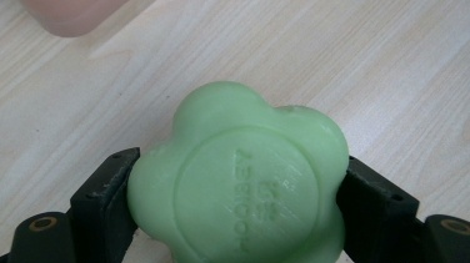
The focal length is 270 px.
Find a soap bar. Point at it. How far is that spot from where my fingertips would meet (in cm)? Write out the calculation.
Where the fingertips would meet: pixel (228, 167), depth ≈ 11.4 cm
Soap bar: pixel (233, 186), depth ≈ 7.0 cm
Ahead = object depth - fingertip depth = 7.0 - 11.4 = -4.4 cm
Right of the fingertips ≈ -0.2 cm
Down from the fingertips ≈ 0.2 cm
Total distance = √(ahead² + right² + down²) = √((-4.4)² + (-0.2)² + 0.2²) = 4.4 cm
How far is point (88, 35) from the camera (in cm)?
14.6
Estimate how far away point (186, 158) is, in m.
0.071
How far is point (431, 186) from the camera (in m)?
0.149
